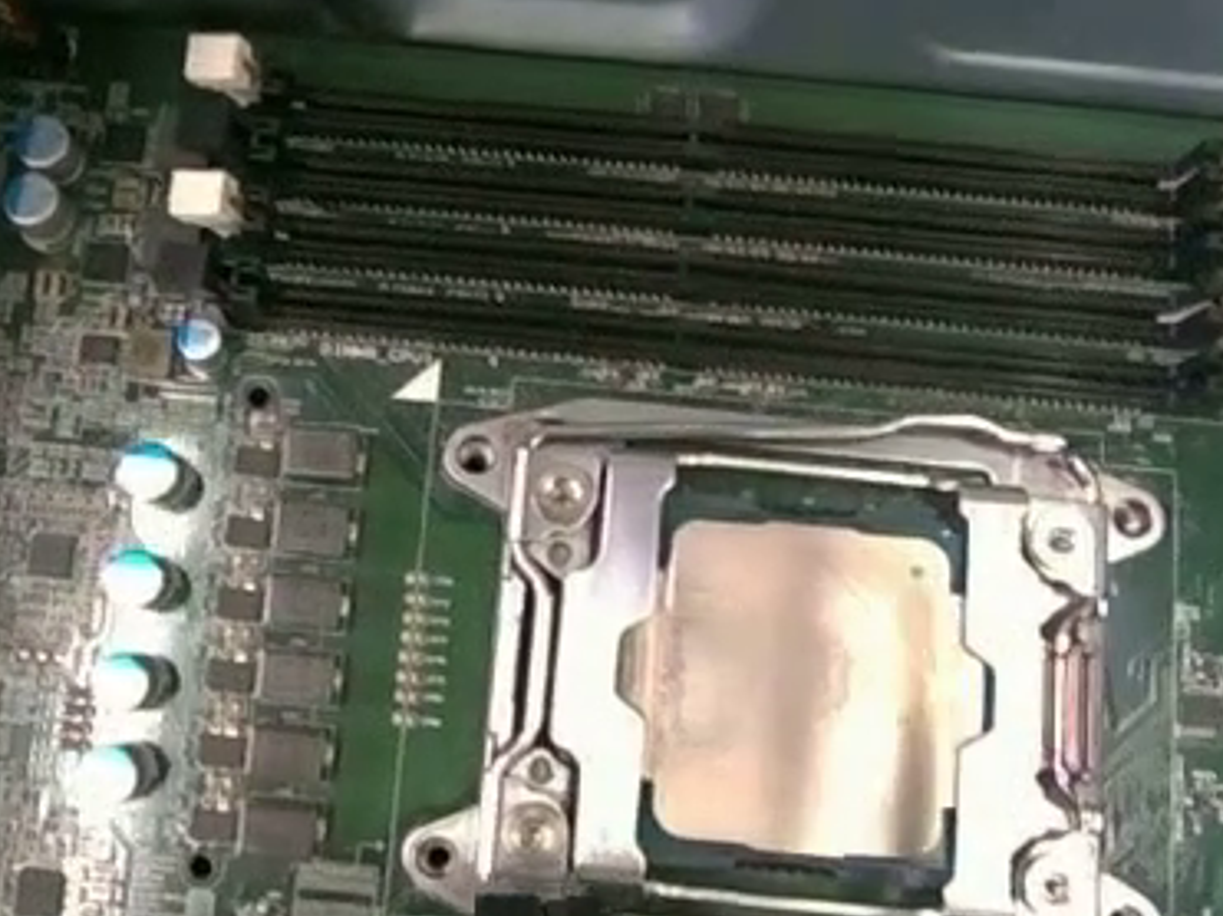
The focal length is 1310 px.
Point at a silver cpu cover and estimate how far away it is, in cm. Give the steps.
Pixel: (799, 693)
Edges: (495, 651), (1103, 700)
Apparent size = √((1103 − 495)² + (700 − 651)²) = 610 px
Actual size ≈ 8.3 cm
Depth = focal length × actual size ÷ apparent size = 1310 × 8.3 ÷ 610 = 17.8 cm
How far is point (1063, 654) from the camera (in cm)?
17.7
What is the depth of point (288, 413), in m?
0.189
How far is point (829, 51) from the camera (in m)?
0.192
